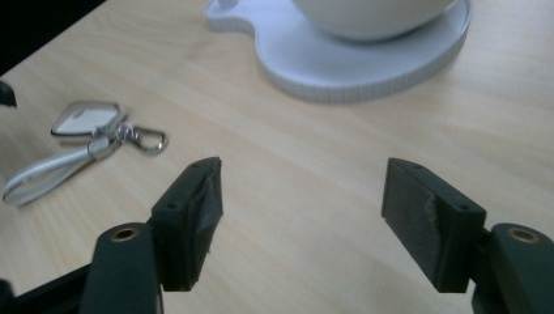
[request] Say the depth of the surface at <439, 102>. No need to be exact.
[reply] 19 cm
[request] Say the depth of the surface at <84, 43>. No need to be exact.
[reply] 39 cm
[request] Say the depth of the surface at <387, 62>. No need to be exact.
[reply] 20 cm
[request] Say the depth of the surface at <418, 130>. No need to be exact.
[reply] 18 cm
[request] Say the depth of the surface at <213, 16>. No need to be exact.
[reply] 30 cm
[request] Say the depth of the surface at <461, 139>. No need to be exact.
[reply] 17 cm
